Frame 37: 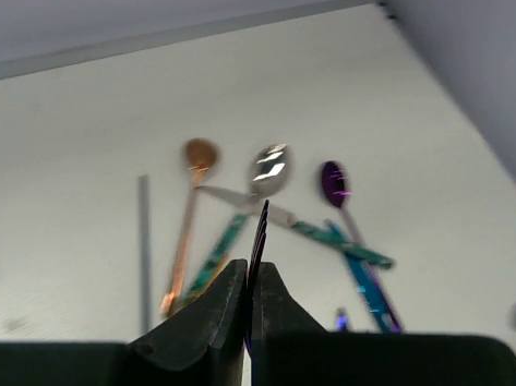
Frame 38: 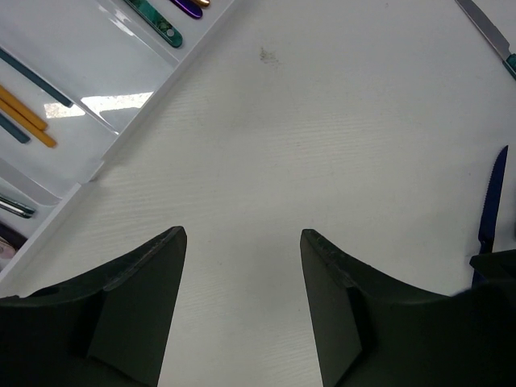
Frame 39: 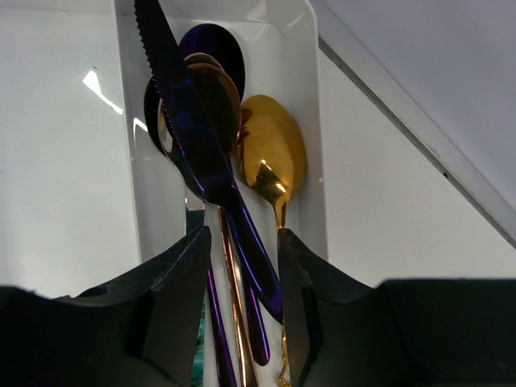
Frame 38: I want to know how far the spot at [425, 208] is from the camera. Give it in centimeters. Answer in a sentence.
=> The spot at [425, 208] appears at a camera distance of 35.8 cm.
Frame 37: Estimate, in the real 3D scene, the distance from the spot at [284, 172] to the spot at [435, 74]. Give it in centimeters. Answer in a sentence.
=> The straight-line distance between the spot at [284, 172] and the spot at [435, 74] is 31.7 cm.
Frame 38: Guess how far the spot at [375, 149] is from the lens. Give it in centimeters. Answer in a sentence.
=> The estimated depth of the spot at [375, 149] from the camera is 33.7 cm.
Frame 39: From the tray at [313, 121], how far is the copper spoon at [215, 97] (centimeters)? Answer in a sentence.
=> Taking depth into account, the tray at [313, 121] and the copper spoon at [215, 97] are 5.7 cm apart.
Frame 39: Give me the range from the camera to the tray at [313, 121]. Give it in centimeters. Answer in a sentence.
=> The range from the camera to the tray at [313, 121] is 18.1 cm.
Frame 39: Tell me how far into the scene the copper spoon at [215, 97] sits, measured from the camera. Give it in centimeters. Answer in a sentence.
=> The z-distance from the camera to the copper spoon at [215, 97] is 16.2 cm.
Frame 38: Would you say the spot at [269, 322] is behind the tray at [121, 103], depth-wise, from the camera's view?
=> yes
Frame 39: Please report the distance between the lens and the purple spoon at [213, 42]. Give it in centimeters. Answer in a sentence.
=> The camera sees the purple spoon at [213, 42] at a depth of 16.7 cm.
